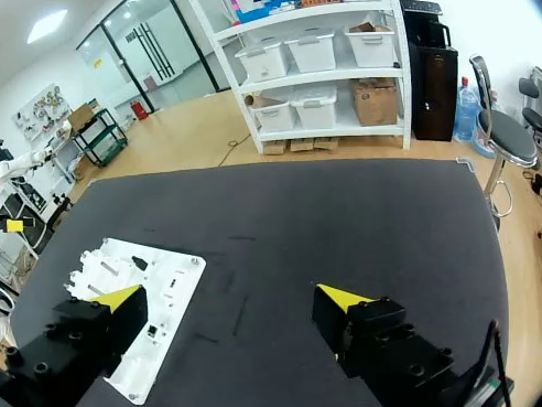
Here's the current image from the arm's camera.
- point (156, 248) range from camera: 38.2 cm
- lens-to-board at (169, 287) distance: 29.4 cm
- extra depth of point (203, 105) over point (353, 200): 253.0 cm
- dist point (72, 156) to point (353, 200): 425.9 cm
